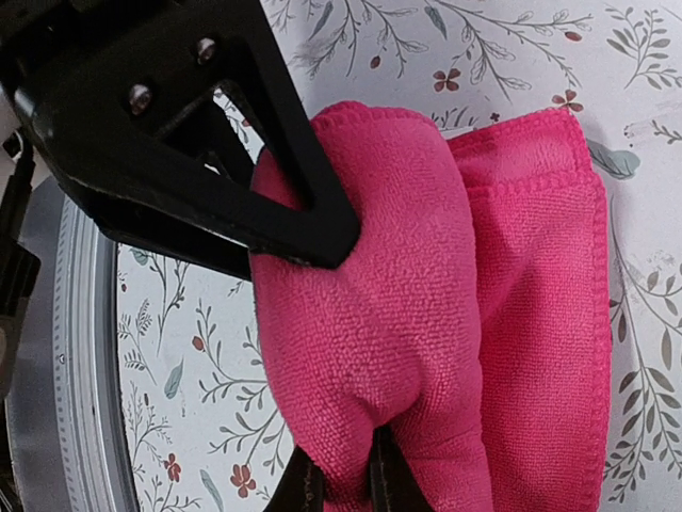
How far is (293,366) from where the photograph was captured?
7.2 cm

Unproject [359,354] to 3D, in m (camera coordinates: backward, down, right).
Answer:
(-0.071, 0.020, 0.003)

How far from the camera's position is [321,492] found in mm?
61

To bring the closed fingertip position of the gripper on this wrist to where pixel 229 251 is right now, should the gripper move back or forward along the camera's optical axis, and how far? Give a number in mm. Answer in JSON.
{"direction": "forward", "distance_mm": 27}

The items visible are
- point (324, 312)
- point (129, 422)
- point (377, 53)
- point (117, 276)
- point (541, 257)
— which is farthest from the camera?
point (117, 276)

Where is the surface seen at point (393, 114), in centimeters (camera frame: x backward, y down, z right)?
(-9.3, -3.7, 1.4)

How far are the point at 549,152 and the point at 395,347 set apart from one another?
91 mm

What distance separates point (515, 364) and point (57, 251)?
1.552 ft

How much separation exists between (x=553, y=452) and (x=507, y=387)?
28mm

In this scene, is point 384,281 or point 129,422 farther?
point 129,422

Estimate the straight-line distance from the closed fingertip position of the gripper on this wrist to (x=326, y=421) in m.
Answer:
0.032

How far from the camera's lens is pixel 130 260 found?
0.795ft

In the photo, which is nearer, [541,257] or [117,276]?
[541,257]

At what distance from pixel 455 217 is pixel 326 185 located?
1.27 inches

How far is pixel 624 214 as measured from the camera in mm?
101

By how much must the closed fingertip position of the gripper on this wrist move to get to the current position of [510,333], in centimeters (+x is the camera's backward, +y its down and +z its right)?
(-1.5, -2.6, 5.4)

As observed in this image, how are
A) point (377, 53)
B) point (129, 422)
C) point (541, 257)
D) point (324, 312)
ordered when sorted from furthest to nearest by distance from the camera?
point (129, 422), point (377, 53), point (541, 257), point (324, 312)

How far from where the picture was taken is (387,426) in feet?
0.255

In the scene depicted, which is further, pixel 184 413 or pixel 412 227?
pixel 184 413

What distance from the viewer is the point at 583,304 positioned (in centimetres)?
9.8

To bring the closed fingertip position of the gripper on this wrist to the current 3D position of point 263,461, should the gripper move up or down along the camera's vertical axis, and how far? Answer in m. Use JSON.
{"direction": "down", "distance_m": 0.046}

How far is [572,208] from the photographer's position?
0.104m

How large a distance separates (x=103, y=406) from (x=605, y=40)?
40.1cm

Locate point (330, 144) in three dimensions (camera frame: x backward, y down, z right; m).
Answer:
(-0.088, -0.027, -0.003)

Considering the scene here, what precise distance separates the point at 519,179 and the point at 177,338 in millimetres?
195

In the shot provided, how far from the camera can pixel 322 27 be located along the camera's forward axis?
0.642ft

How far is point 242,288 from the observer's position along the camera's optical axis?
0.584 feet
